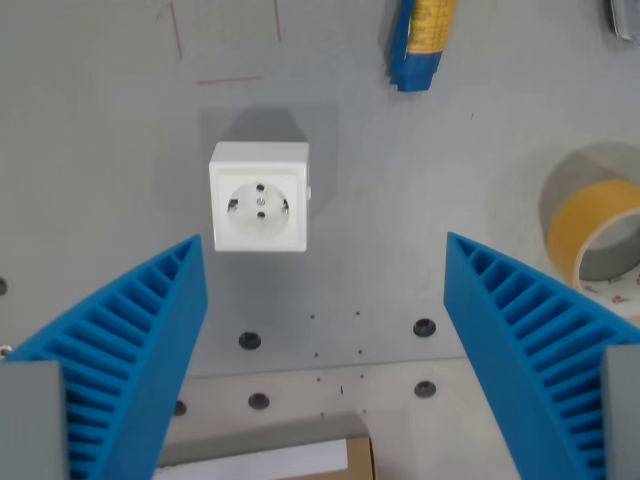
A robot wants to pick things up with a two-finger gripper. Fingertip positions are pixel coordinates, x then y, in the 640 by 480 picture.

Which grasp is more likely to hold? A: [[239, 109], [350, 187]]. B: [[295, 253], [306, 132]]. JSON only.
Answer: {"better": "B", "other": "slips"}

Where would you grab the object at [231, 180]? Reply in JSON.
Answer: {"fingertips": [[201, 193], [323, 194]]}

